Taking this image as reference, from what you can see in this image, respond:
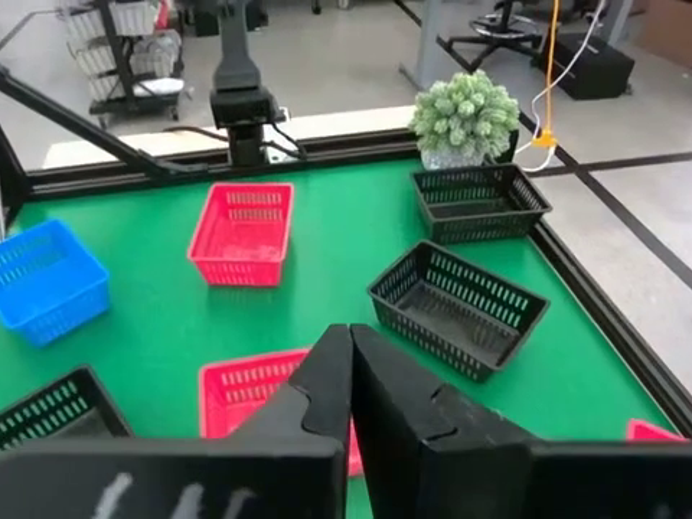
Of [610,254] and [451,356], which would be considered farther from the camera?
[610,254]

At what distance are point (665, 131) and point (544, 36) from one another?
1008 mm

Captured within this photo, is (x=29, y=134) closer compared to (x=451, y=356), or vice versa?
(x=451, y=356)

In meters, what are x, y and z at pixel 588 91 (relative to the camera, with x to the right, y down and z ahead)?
(1.316, -0.917, 2.669)

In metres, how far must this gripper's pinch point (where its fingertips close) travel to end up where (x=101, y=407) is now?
0.397

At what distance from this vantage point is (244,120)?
2.225 feet

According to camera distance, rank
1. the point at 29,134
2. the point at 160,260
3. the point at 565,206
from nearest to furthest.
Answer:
the point at 160,260, the point at 565,206, the point at 29,134

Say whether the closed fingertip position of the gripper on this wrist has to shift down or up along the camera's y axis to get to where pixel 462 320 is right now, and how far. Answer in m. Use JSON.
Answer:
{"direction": "down", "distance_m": 0.049}

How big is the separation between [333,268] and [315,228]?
8.1 centimetres

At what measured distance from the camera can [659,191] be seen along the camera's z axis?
6.734ft

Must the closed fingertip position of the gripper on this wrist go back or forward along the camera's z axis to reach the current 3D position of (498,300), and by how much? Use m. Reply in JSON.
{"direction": "forward", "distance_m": 0.408}

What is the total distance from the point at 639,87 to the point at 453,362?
297.3cm

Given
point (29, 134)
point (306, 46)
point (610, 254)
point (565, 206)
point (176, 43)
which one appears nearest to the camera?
point (610, 254)

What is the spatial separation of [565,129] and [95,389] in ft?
8.315

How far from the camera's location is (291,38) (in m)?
3.384

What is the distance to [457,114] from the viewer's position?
25.47 inches

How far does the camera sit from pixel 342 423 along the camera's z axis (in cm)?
6.2

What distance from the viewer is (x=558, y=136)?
2.369 meters

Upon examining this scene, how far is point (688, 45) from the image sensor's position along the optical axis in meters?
2.981

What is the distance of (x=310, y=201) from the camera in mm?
685

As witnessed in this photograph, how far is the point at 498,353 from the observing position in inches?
19.74

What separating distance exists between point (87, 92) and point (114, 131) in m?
0.506

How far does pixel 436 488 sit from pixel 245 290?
0.515 metres

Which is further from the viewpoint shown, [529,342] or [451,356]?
[529,342]

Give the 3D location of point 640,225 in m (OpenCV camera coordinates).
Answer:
(1.117, -0.130, 1.883)

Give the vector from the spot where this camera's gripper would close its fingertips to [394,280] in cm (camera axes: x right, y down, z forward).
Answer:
(5.2, 0.4, 41.7)

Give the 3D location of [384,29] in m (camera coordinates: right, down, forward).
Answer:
(0.276, -1.705, 3.497)
